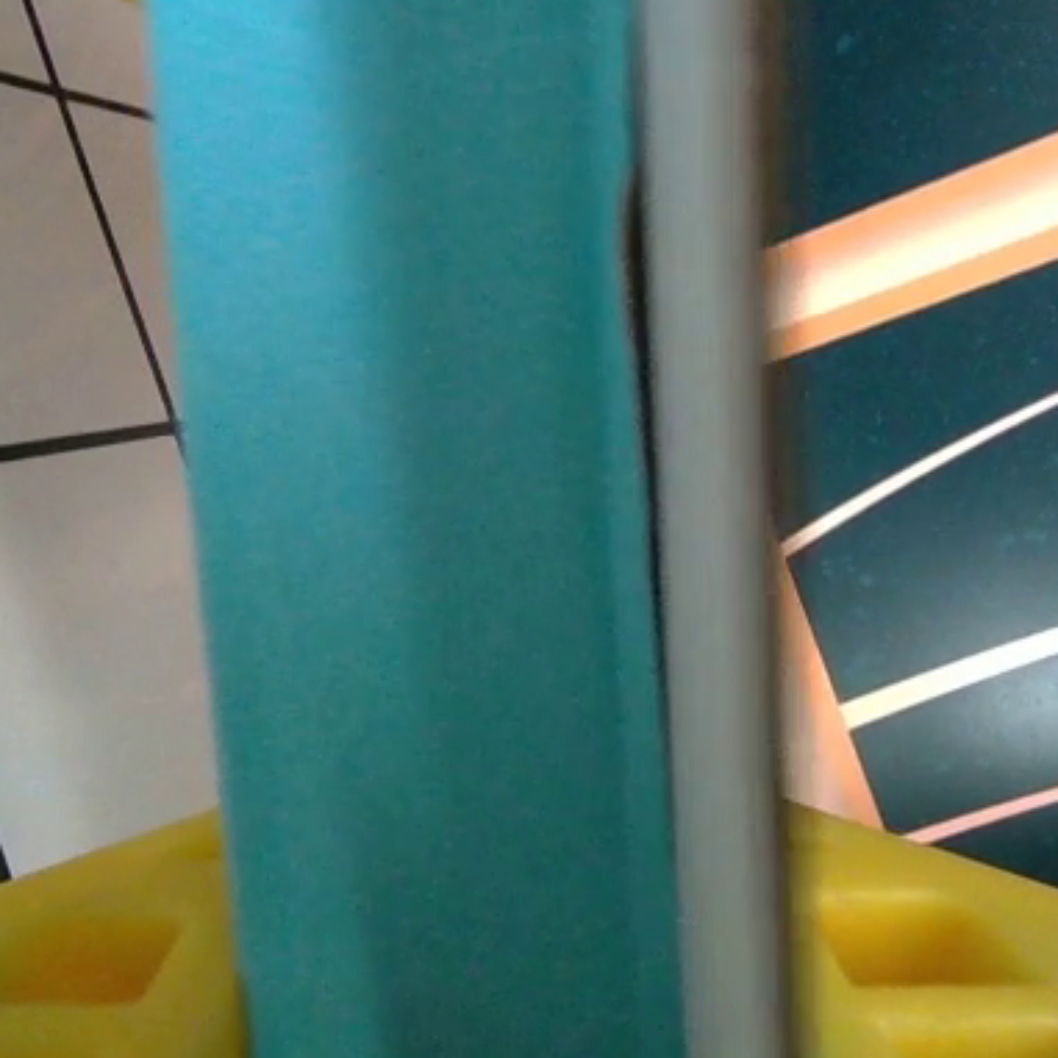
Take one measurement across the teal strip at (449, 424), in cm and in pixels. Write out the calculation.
Actual size ~ 2.9 cm
Opposite edges: (187, 432), (761, 415)
Size in the image = sqrt((761 - 187)**2 + (432 - 415)**2) = 574 px
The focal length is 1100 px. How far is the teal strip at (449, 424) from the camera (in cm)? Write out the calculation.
Distance from the camera = focal length * actual size / size in the image = 1100 * 2.9 / 574 = 5.6 cm
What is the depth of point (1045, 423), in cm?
40.5
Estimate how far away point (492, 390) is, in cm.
5.5
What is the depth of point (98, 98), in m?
0.322
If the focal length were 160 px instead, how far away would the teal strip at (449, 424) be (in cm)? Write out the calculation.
Distance from the camera = focal length * actual size / size in the image = 160 * 2.9 / 574 = 0.8 cm
